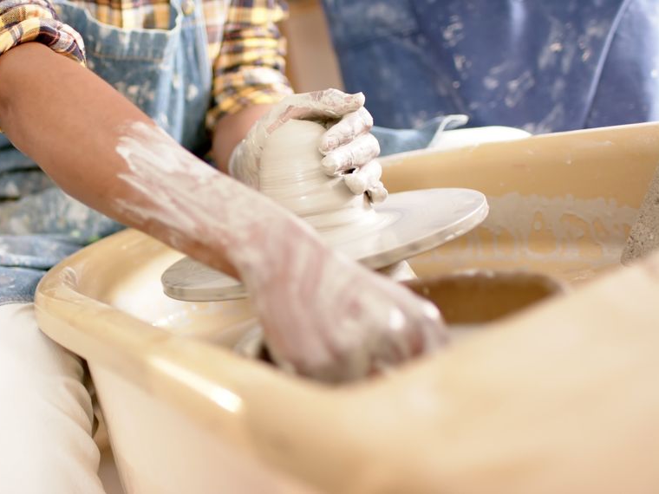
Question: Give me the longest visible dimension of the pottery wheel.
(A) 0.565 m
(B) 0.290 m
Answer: (B) 0.290 m

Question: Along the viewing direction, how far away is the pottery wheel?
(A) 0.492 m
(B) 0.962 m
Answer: (B) 0.962 m

